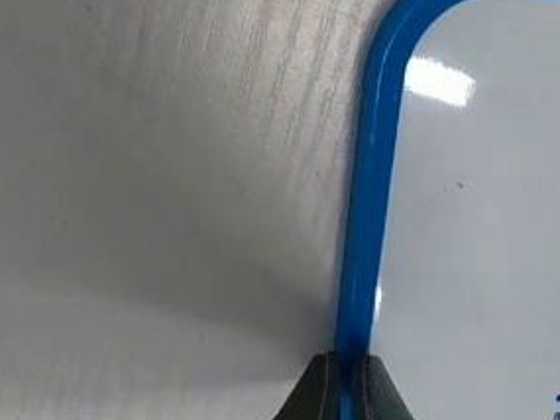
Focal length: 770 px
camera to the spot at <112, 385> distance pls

Looks like 5.6 inches.

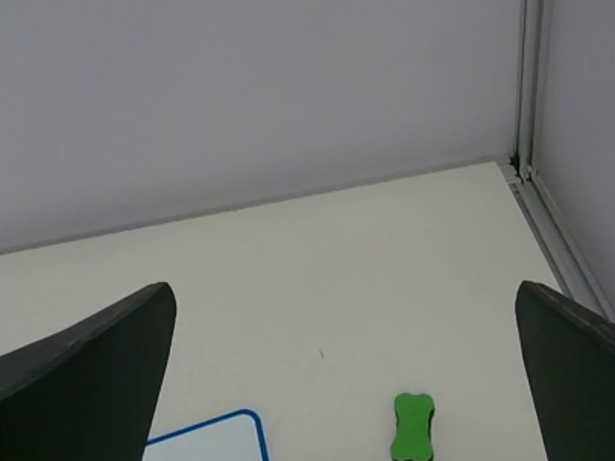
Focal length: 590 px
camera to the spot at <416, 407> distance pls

Looks like 23.3 inches.

